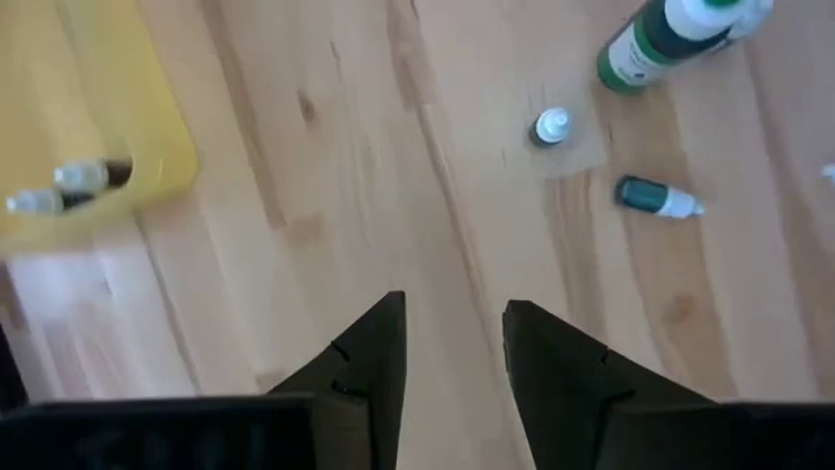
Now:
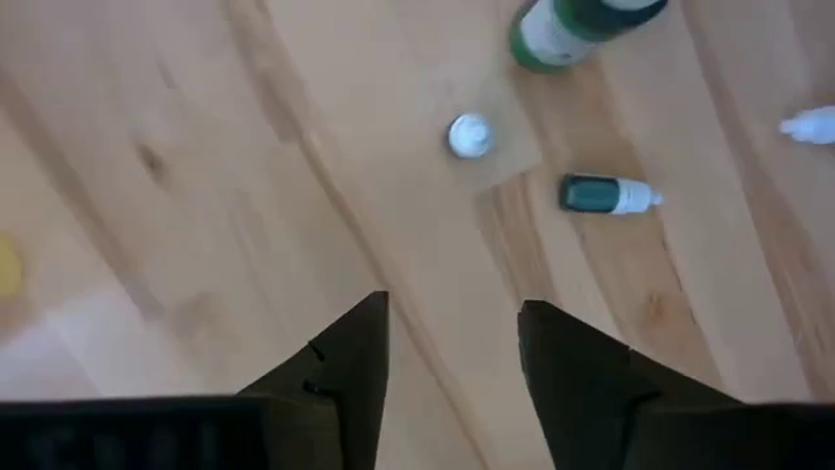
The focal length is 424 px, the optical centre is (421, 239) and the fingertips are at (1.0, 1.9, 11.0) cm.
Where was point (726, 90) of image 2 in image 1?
[776, 129]
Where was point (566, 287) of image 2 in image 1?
[608, 274]
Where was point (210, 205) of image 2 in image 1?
[340, 149]
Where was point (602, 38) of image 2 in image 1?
[669, 62]
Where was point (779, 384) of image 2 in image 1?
[786, 383]
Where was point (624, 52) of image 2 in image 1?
[690, 85]
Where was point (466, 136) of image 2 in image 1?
[549, 123]
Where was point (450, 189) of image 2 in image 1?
[528, 174]
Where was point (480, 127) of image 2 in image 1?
[563, 118]
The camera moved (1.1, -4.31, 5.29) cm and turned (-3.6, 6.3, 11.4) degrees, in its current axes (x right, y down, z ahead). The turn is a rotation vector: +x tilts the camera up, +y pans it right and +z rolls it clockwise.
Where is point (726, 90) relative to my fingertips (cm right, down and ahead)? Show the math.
Match in image 1: (776, 129)
Lens distortion: small
Without the rotation = (776, 129) rotated by (3.6, -6.3, -11.4) degrees = (681, 50)
Shift in x = 681 - 726 = -45 px
Pixels from centre = 681 - 421 = 260 px
Depth = (focal length × move right - pixels from centre × move ahead) / shift = (424 × 1.1 - 260 × 5.29) / (-45) = (466.4 - 1375.4) / (-45) = -909 / (-45) = 20.2 cm
Right of the camera ≈ 14.7 cm
Down from the camera ≈ -7.2 cm
From the fingertips = (right, down, depth) - fingertips = (14.7, -7.2, 20.2) - (1.0, 1.9, 11.0) = (13.7, -9.1, 9.2) cm
Between the fingers? no
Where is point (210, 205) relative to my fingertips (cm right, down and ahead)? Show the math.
Match in image 1: (340, 149)
Lens distortion: small
Without the rotation = (340, 149) rotated by (3.6, -6.3, -11.4) degrees = (269, 141)
Shift in y = 141 - 205 = -64 px
Pixels from centre = 141 - 239 = -98 px
Depth = (focal length × move down - pixels from centre × move ahead) / shift = (424 × (-4.31) - (-98) × 5.29) / (-64) = (-1827.44 - (-518.42)) / (-64) = -1309.02 / (-64) = 20.5 cm
Right of the camera = (x - centre x) × depth / focal length = (210 - 421) × 20.5 / 424 = -10.2 cm
Down from the camera = (y - centre y) × depth / focal length = (205 - 239) × 20.5 / 424 = -1.6 cm
From the fingertips = (right, down, depth) - fingertips = (-10.2, -1.6, 20.5) - (1.0, 1.9, 11.0) = (-11.2, -3.5, 9.5) cm
Between the fingers? no
